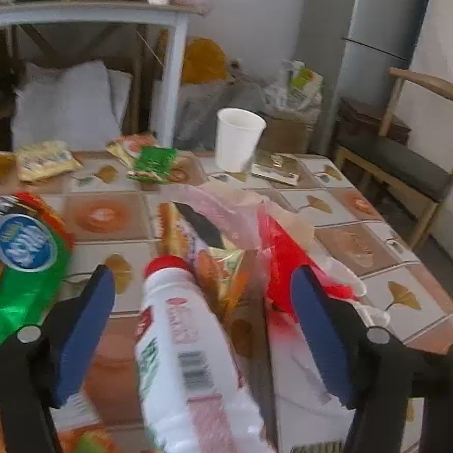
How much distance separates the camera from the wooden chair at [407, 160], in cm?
Approx. 92.1 cm.

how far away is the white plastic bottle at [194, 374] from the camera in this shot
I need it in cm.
Approx. 15.2 cm.

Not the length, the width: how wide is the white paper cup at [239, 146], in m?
Approx. 0.065 m.

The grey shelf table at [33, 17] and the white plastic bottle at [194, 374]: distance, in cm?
Approx. 92.6 cm.

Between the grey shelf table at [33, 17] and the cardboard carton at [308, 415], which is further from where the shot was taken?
The grey shelf table.

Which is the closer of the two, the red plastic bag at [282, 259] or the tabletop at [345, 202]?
The red plastic bag.

